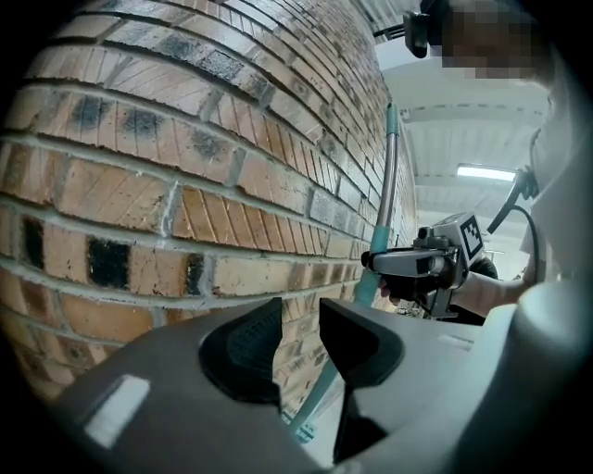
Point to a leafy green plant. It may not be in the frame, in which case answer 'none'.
none

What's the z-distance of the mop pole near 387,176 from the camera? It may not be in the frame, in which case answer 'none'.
168 millimeters

